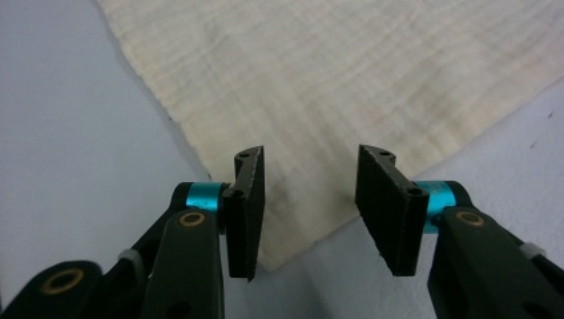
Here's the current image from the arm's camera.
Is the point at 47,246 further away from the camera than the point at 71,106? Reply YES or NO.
NO
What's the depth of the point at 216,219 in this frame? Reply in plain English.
Depth: 6.7 centimeters.
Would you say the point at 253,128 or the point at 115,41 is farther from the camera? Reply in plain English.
The point at 115,41 is the farther one.
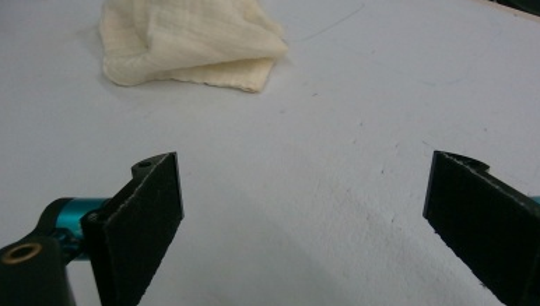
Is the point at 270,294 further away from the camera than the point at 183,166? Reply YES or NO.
NO
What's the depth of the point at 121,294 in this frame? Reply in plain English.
Depth: 6.6 centimeters.
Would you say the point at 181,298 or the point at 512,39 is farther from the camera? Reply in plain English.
The point at 512,39 is the farther one.
